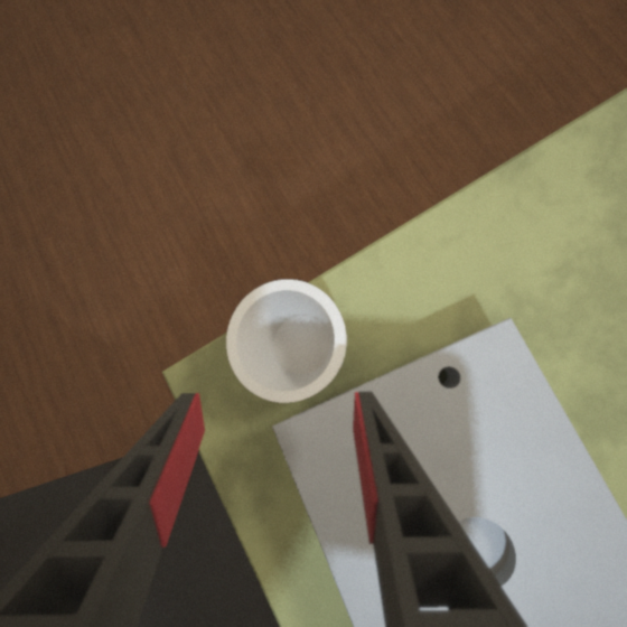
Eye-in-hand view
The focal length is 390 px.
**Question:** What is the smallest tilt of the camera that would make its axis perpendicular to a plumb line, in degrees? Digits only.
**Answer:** 77

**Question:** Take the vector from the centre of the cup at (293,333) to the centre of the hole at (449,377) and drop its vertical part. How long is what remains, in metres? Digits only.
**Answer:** 0.07

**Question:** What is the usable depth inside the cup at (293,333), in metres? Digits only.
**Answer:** 0.03

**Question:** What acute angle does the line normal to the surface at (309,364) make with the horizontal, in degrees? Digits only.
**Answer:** 89

